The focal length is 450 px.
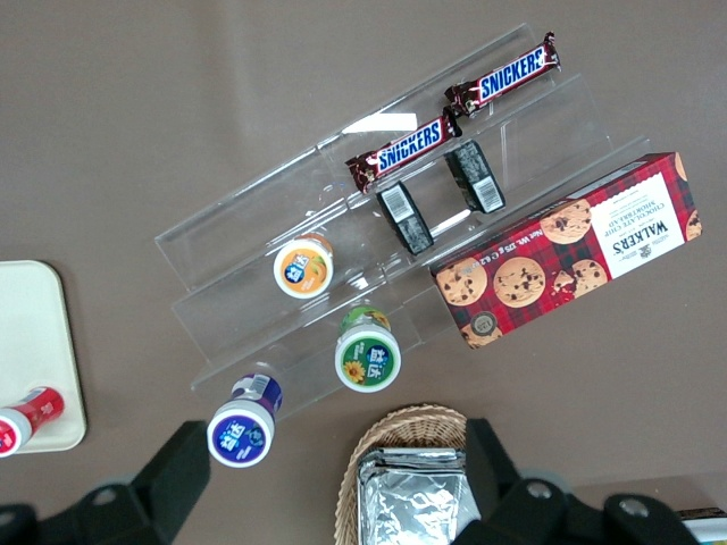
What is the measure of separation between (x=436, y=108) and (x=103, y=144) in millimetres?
406

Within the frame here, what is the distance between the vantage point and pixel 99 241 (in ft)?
1.866

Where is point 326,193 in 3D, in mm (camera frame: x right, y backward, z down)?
(-55, -561, -94)

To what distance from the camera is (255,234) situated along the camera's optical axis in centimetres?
56.9

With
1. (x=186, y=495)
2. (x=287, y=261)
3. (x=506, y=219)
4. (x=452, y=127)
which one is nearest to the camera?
(x=186, y=495)

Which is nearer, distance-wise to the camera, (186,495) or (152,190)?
(186,495)

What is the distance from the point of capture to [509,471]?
10.9cm

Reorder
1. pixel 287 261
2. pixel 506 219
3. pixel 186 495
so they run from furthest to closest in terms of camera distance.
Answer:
pixel 506 219
pixel 287 261
pixel 186 495

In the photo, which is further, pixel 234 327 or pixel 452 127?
pixel 234 327

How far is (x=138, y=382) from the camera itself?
0.607 meters

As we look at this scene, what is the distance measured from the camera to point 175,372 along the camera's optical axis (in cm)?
60.5

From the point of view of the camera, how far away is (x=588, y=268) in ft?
1.342

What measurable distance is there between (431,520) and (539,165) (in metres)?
0.464

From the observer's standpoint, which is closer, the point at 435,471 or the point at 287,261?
the point at 287,261

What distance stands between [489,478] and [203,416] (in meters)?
0.583

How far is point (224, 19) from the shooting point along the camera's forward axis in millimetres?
534

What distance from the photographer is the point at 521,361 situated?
2.006 feet

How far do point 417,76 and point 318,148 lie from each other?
0.482ft

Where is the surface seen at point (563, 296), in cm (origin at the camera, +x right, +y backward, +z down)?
(17.7, -41.4, 2.5)

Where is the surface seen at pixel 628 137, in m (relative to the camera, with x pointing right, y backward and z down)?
(0.324, -0.570, -0.165)

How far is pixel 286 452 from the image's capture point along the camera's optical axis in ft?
2.050

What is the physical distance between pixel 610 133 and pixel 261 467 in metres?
0.637

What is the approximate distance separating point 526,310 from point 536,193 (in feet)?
0.665
